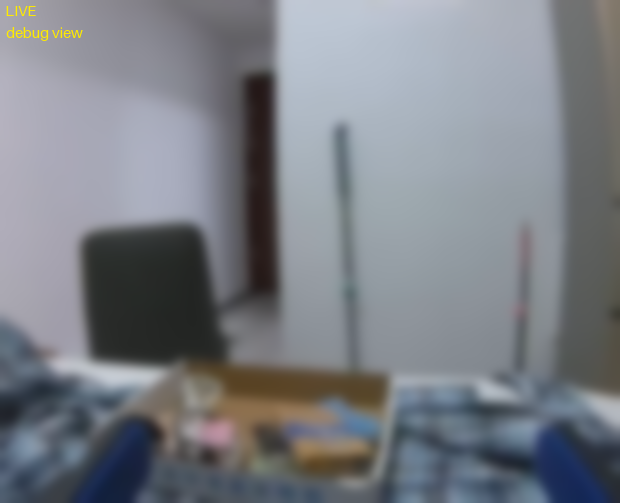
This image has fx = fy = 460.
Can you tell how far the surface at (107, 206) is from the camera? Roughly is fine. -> about 2.5 metres
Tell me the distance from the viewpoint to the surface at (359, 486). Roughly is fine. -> about 0.3 metres
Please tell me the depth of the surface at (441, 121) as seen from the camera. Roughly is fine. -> about 1.4 metres
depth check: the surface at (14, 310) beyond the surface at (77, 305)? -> no
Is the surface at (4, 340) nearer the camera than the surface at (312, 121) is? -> yes
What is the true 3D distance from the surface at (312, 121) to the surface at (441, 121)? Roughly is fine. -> about 0.4 metres
